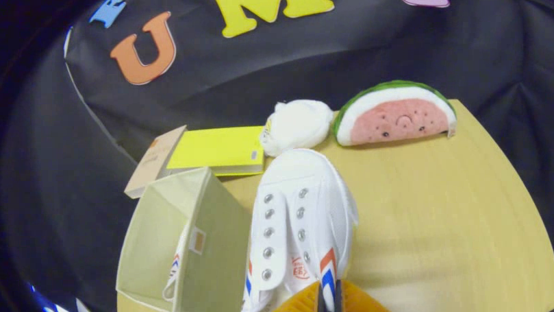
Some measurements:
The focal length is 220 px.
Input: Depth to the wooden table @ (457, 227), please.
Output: Approximately 26.6 cm
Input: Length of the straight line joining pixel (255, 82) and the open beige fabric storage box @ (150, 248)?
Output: Approximately 62.1 cm
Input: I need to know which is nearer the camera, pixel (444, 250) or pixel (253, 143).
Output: Pixel (444, 250)
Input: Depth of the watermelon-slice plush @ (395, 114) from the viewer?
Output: Approximately 41.0 cm
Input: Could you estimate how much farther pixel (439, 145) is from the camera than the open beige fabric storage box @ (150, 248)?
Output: Approximately 5.8 cm
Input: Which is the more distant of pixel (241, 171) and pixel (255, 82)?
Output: Pixel (255, 82)
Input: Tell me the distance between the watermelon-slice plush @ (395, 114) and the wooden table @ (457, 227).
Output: Approximately 28.8 cm
